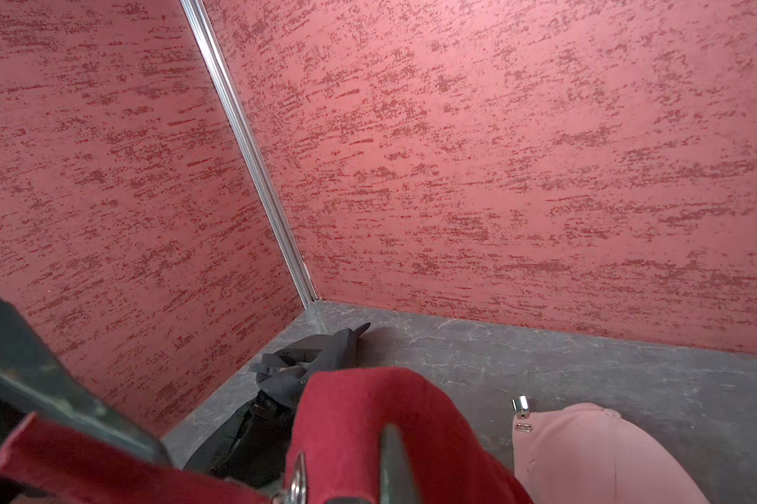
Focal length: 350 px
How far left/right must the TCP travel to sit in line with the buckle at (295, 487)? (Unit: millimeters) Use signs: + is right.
-18
